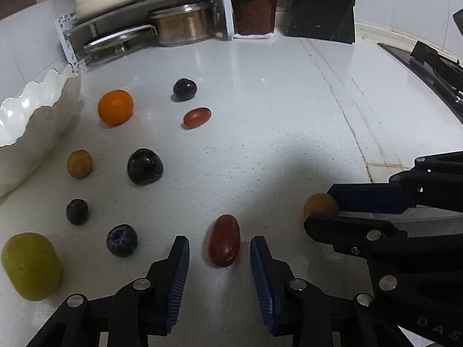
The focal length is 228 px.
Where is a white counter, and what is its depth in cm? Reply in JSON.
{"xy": [278, 140], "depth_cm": 19.6}
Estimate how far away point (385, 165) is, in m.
0.163
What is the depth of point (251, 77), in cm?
28.4
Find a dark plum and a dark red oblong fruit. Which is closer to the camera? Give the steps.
Dark plum: at (144, 166), depth ≈ 16.7 cm
Dark red oblong fruit: at (224, 245), depth ≈ 12.4 cm
Compare the depths: 12.4 < 16.7
Closer: dark red oblong fruit
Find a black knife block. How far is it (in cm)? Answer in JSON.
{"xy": [325, 4], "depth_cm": 33.7}
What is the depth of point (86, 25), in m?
0.347
